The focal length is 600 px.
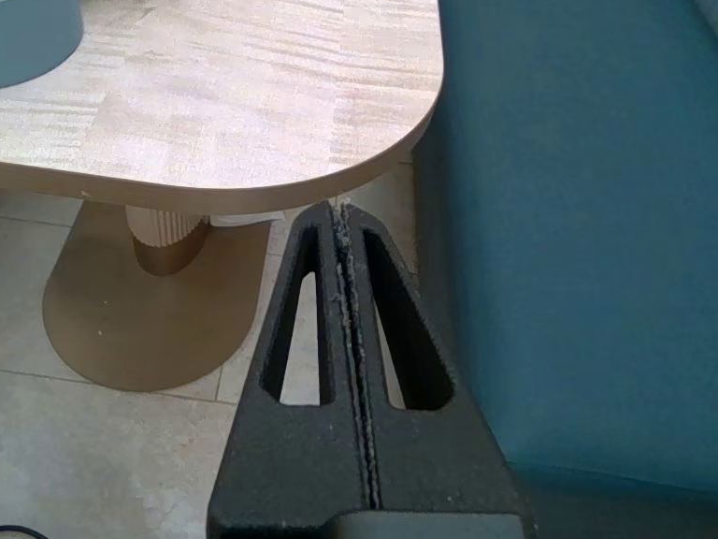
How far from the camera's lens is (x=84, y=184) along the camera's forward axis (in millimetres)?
302

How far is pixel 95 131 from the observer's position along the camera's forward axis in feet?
1.044

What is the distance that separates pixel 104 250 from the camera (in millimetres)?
1088

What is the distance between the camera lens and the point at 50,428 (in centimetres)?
89.2

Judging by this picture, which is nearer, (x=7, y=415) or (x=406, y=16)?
(x=406, y=16)

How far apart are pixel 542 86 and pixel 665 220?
0.273 m

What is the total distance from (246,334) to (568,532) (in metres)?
0.570

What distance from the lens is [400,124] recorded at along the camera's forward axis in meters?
0.363

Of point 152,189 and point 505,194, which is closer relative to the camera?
point 152,189

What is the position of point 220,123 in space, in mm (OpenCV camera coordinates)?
(-81, -85, 340)

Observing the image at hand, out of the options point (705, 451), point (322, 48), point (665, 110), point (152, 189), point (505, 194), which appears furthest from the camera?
point (665, 110)

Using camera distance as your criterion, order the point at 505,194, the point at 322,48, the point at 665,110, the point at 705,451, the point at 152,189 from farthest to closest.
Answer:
1. the point at 665,110
2. the point at 505,194
3. the point at 705,451
4. the point at 322,48
5. the point at 152,189

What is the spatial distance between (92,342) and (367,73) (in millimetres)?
788

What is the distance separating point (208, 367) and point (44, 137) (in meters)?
0.722

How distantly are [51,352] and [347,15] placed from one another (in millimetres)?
805

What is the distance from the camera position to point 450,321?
73.3 centimetres

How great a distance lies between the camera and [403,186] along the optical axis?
4.121ft

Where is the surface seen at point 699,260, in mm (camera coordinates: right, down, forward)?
(401, -11, 769)

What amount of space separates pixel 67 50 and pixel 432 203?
2.035 ft

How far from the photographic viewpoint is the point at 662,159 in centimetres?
87.2

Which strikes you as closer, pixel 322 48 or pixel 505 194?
pixel 322 48

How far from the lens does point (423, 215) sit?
96.6 cm

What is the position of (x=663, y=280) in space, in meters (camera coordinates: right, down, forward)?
(0.346, 0.012, 0.739)
